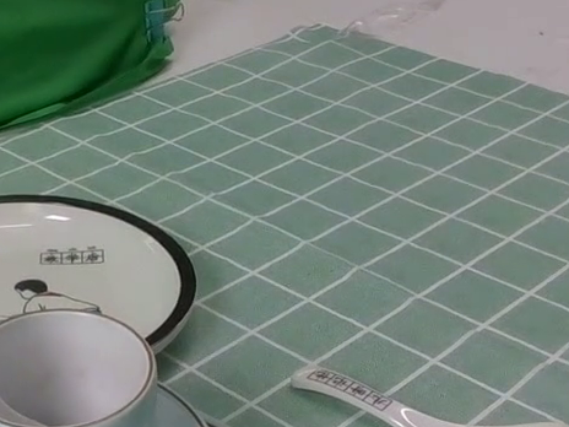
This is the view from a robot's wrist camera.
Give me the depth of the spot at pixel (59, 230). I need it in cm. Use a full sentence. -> The spot at pixel (59, 230) lies at roughly 63.5 centimetres from the camera.
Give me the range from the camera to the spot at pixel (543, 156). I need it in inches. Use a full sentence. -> The distance between the lens and the spot at pixel (543, 156) is 31.9 inches.
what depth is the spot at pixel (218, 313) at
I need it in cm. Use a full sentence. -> Measured from the camera, the spot at pixel (218, 313) is 59.5 centimetres away.
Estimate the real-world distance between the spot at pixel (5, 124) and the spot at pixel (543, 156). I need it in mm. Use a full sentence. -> As the crow flies, the spot at pixel (5, 124) to the spot at pixel (543, 156) is 376 millimetres.
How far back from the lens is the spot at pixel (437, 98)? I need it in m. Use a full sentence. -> The distance between the lens and the spot at pixel (437, 98) is 0.888 metres.
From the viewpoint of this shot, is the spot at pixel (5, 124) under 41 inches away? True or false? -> True
